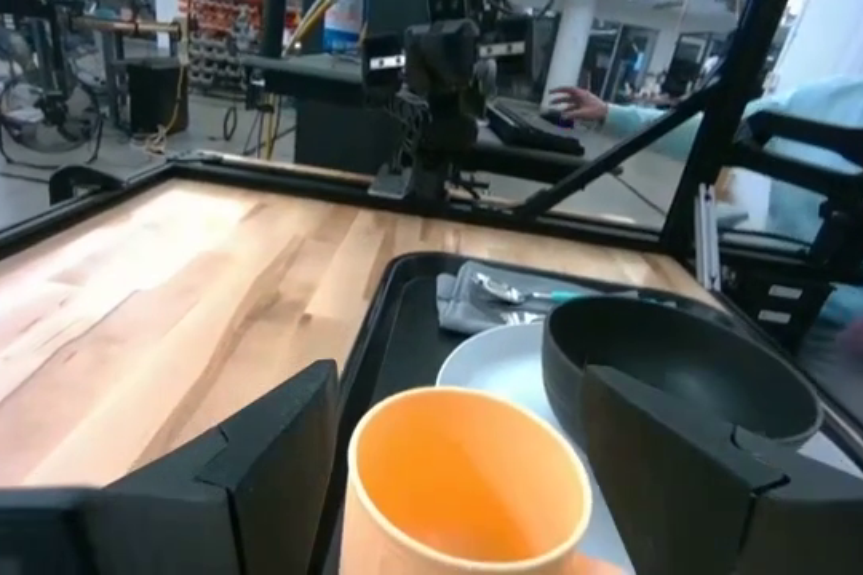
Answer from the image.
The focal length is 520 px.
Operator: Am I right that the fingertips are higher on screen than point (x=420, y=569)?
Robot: yep
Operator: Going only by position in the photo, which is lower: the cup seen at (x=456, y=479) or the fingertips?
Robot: the cup seen at (x=456, y=479)
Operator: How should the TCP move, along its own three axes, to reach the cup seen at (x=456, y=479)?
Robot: right: 0.8 cm / down: 9.0 cm / forward: 7.8 cm
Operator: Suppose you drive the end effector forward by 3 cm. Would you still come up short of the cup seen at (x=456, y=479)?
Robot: yep
